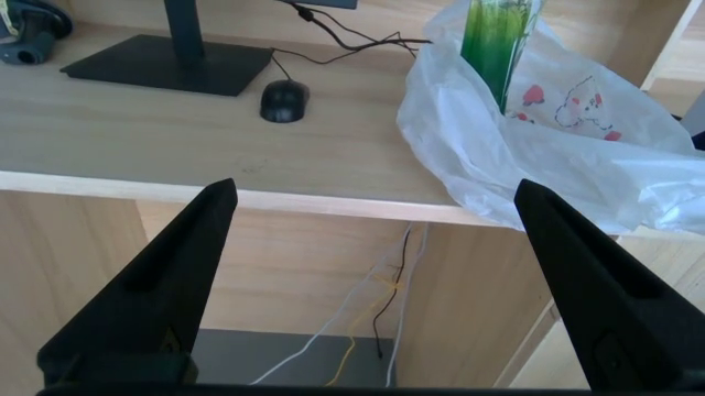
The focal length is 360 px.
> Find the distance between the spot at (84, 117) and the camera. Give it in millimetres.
350 millimeters.
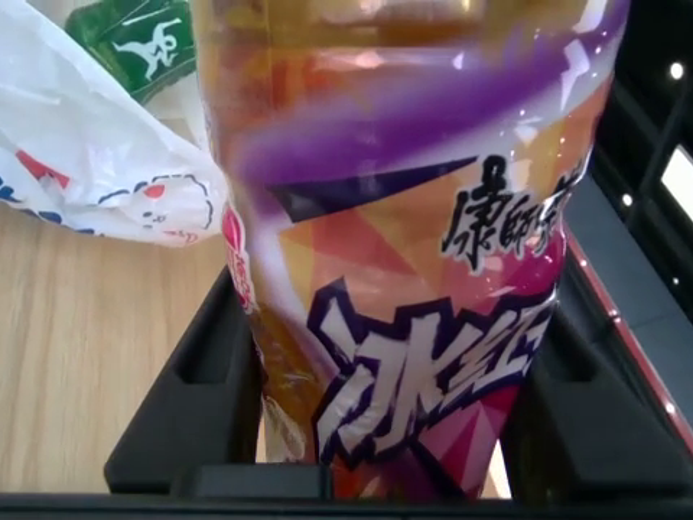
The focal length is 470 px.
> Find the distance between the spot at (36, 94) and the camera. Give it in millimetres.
178 millimeters.
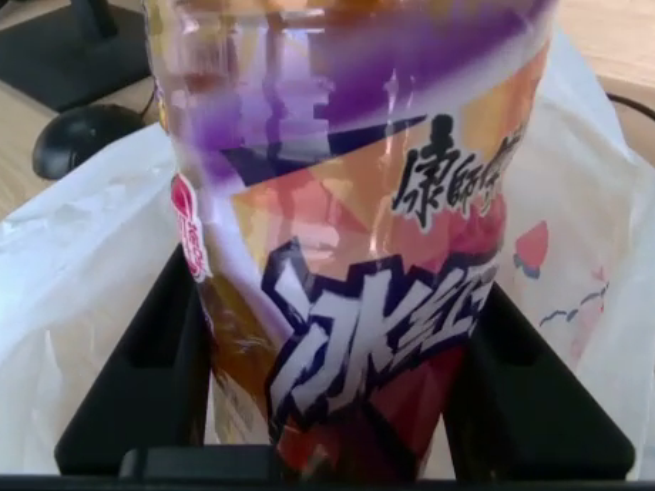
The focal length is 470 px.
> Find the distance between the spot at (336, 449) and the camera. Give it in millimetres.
84 millimeters.
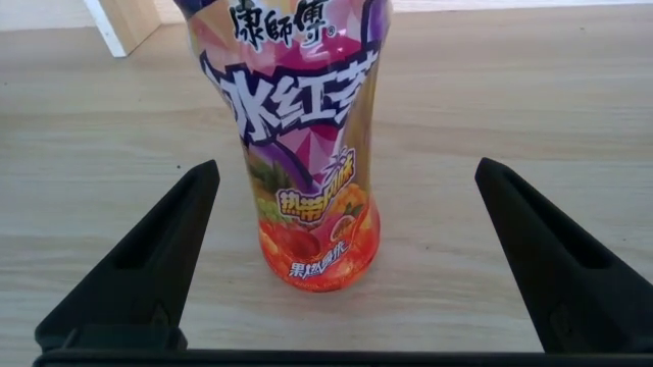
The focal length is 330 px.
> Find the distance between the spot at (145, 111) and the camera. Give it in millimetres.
322 millimeters.
